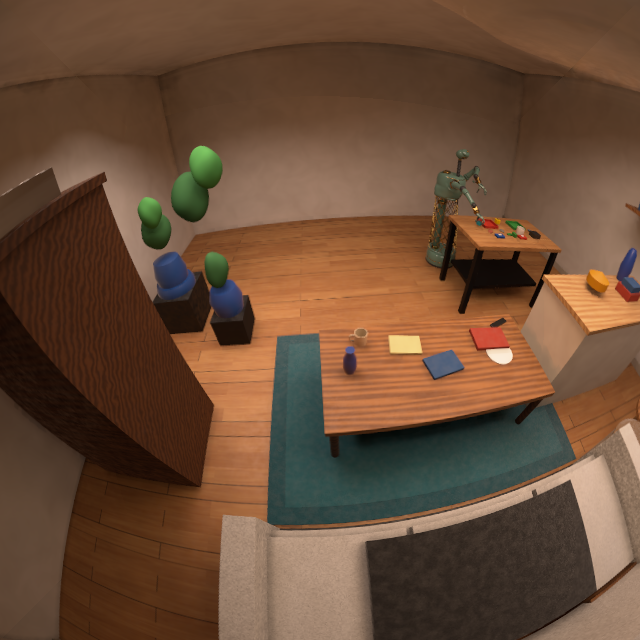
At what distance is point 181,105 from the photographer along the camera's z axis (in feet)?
10.342

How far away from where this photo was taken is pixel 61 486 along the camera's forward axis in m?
1.354

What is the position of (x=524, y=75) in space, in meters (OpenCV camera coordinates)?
(3.487, -4.170, 2.641)

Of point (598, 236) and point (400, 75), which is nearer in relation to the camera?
point (598, 236)

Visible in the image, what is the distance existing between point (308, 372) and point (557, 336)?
2.007 metres

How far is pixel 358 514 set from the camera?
4.960ft

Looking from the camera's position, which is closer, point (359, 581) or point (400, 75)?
point (359, 581)

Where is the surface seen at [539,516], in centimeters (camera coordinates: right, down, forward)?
(102.0, 91.3, 81.5)

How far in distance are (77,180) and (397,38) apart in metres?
4.160

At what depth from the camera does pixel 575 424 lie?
167.8 cm

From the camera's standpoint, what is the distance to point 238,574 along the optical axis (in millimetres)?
730

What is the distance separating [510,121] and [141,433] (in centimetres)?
623.2

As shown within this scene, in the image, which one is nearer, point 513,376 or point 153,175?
point 513,376

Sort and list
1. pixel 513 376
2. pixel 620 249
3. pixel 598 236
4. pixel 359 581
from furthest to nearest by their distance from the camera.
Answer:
1. pixel 598 236
2. pixel 620 249
3. pixel 513 376
4. pixel 359 581

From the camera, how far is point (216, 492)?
165.9 cm

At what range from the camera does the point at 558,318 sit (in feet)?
4.982

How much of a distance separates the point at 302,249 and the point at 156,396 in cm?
302.8

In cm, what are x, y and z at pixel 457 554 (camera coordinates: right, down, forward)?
(56.9, 97.0, 79.8)

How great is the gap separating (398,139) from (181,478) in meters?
4.994

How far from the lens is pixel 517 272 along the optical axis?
2779mm

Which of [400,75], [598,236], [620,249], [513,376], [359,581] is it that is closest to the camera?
[359,581]

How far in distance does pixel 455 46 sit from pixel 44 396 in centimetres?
536.1

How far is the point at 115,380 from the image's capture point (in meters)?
1.050
